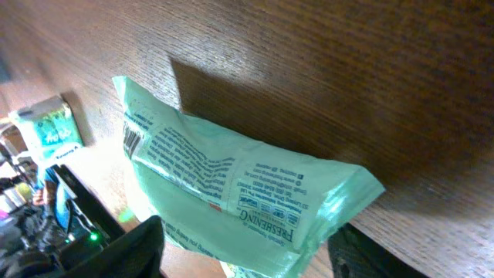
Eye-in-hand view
**Question:** To pass between the teal packet at pixel (43, 120) and the barcode at pixel (133, 136) without going around either, which side of the barcode at pixel (133, 136) should the fingers skim past, left or right?
**Answer:** Left.

**Question:** Cutting the print down the middle and keeping only the left piece, would you still have most of the barcode at pixel (133, 136)?
**Answer:** Yes.

**Question:** Moving the teal packet at pixel (43, 120) away from the photo's centre by pulling: which side is the puller on, left or right?
**Answer:** Left.

**Question:** Would a camera move just long enough to touch the teal packet at pixel (43, 120) be too short to touch the barcode at pixel (133, 136)?
**Answer:** No.

**Question:** If the camera's far clipping plane were pulled steadily inward, which of the teal packet at pixel (43, 120) or the barcode at pixel (133, 136) would get clipped first?
**Answer:** The teal packet.

